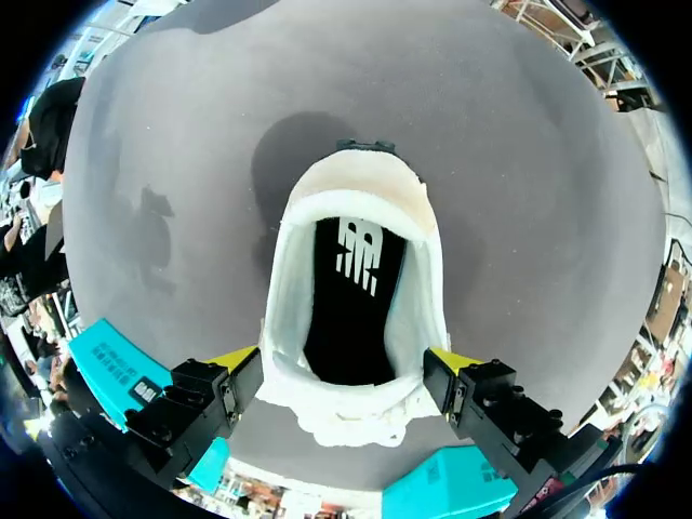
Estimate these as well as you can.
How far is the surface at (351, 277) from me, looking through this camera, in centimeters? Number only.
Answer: 15.5
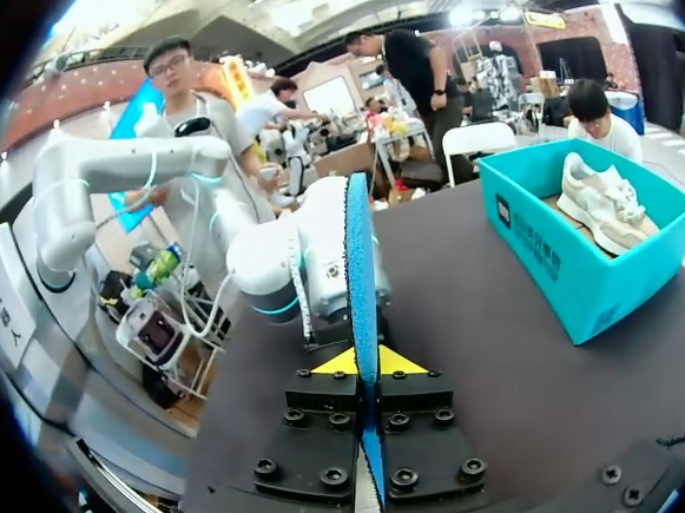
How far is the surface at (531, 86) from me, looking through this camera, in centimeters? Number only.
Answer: 270.6
